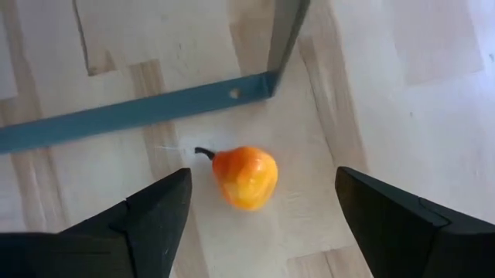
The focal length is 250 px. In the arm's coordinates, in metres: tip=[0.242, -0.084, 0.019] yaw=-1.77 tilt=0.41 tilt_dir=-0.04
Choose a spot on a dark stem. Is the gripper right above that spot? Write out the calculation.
Dark stem: at (205, 152)
Spot straight below the gripper: (270, 178)
Offset right in the image ≈ -0.037 m
Offset up in the image ≈ 0.012 m
Image right, in the arm's axes = (cos(yaw), sin(yaw)) = (cos(-1.77), sin(-1.77)) = (-0.198, -0.980)
Image up, in the arm's axes = (-sin(yaw), cos(yaw)) = (0.980, -0.198)
Move = offset right × image right + offset up × image up = -0.037 × (-0.198, -0.980) + 0.012 × (0.980, -0.198) = (0.019, 0.034) m
New position = tip + move = (0.242, -0.084) + (0.019, 0.034) = (0.261, -0.050) m
Distance to move = √(0.019² + 0.034²) = 0.039 m
Lined up (within 0.02 m)? 0.039 ≥ 0.02, so no
